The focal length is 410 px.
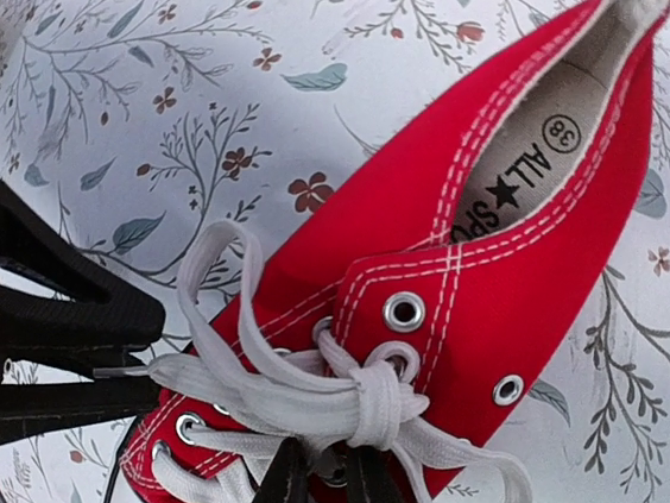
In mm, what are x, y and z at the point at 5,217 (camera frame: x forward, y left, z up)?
(93, 99, 10)

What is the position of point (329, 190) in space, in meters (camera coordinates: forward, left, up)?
(0.146, 0.002, 0.022)

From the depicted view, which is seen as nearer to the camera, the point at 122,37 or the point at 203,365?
the point at 203,365

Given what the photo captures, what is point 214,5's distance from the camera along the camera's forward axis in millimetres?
178

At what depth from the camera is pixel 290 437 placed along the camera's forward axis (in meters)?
0.09

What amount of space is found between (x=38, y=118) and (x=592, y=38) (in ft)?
0.94

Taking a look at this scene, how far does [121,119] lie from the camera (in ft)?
0.59

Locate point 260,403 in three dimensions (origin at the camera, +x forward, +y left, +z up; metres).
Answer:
(0.080, 0.015, -0.032)

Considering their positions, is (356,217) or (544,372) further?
(544,372)

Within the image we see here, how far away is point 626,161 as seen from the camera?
0.08m

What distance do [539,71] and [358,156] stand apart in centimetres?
7.7

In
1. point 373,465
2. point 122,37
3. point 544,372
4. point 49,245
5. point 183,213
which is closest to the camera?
point 373,465

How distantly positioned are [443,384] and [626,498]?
10.1 centimetres

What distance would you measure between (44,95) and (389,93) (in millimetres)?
225

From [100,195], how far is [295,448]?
0.520 feet

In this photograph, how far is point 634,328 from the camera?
11.2cm

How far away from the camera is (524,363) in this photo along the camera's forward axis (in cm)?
8.6

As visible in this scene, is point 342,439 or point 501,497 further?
point 501,497

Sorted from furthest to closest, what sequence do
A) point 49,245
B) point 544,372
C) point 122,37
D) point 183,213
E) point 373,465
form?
point 122,37
point 183,213
point 544,372
point 49,245
point 373,465

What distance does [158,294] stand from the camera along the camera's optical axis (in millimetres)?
157

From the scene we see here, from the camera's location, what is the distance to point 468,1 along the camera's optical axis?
145 mm

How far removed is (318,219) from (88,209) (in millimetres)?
142

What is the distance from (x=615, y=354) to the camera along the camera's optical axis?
11.2 centimetres
